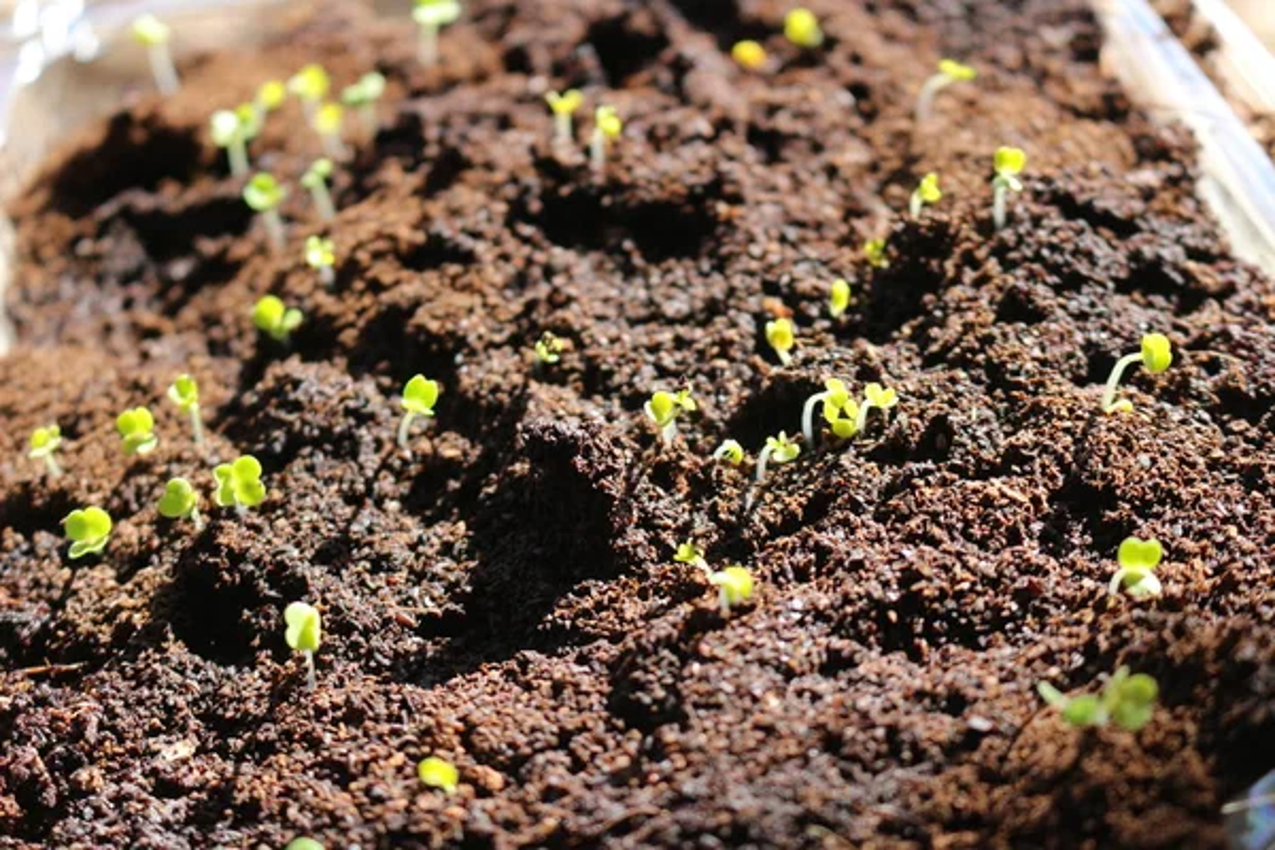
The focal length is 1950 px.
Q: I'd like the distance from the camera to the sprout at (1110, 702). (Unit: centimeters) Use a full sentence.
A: The sprout at (1110, 702) is at a depth of 27.4 cm.
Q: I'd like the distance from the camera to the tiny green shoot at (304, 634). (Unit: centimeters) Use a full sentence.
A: The tiny green shoot at (304, 634) is at a depth of 31.1 cm.
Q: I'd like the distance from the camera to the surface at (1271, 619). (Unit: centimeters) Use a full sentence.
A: The surface at (1271, 619) is at a depth of 29.7 cm.
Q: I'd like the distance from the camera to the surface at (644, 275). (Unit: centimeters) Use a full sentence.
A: The surface at (644, 275) is at a depth of 38.1 cm.
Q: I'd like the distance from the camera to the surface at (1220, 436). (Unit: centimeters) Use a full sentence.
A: The surface at (1220, 436) is at a depth of 33.4 cm.
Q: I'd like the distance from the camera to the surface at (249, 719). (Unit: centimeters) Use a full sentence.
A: The surface at (249, 719) is at a depth of 32.0 cm.
